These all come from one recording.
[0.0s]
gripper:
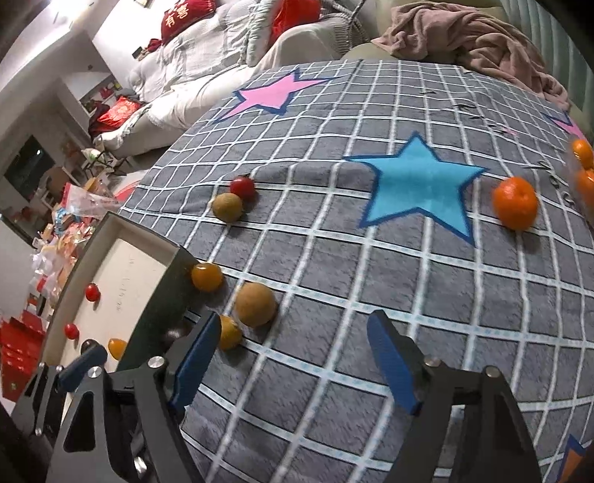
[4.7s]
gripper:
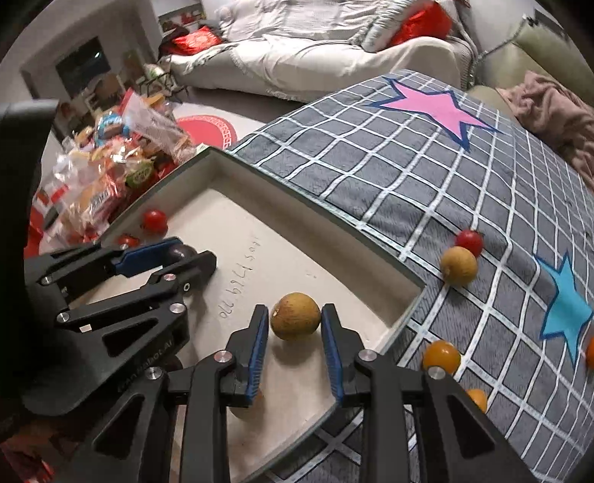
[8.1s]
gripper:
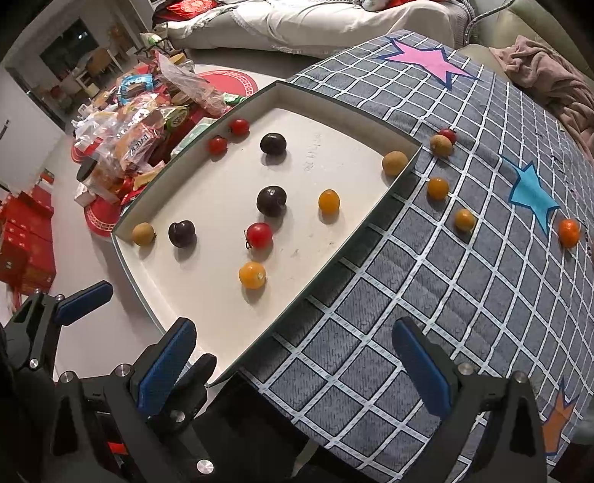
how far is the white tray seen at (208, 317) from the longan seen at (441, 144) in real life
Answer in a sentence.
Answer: Going straight from the longan seen at (441, 144) to the white tray seen at (208, 317) covers 29.9 cm.
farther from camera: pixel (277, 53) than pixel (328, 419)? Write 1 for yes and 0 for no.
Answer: 1
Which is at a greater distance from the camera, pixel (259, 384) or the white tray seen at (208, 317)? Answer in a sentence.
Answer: In this photo, of pixel (259, 384) and the white tray seen at (208, 317), the more distant one is the white tray seen at (208, 317).
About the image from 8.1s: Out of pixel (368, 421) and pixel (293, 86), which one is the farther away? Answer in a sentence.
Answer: In terms of distance to the camera, between pixel (368, 421) and pixel (293, 86) the larger belongs to pixel (293, 86).
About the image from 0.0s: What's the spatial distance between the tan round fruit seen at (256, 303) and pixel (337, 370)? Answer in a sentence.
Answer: A string stretched from the tan round fruit seen at (256, 303) to pixel (337, 370) would measure 6.0 cm.
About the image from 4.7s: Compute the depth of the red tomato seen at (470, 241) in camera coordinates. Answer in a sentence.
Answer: The red tomato seen at (470, 241) has a depth from the camera of 13.2 cm.
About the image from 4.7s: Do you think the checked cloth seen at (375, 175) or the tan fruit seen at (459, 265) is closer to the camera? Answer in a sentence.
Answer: Of the two, the checked cloth seen at (375, 175) and the tan fruit seen at (459, 265), the one nearest the camera is the tan fruit.
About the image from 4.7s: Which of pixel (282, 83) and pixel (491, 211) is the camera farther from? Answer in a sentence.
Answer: Given pixel (282, 83) and pixel (491, 211), the farther one from the lens is pixel (282, 83).
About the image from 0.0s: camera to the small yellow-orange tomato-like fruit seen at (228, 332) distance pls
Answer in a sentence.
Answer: From the lens, the small yellow-orange tomato-like fruit seen at (228, 332) is about 12.8 cm away.
